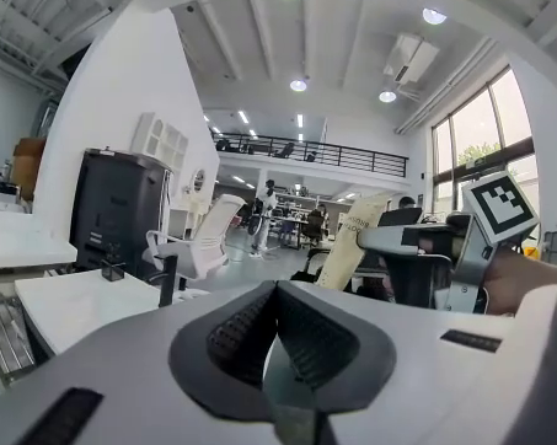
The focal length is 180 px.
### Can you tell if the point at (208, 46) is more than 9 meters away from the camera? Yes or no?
No

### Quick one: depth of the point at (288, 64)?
About 4.96 meters

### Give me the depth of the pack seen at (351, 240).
About 0.23 meters

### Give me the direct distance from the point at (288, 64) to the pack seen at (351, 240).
About 7.19 meters

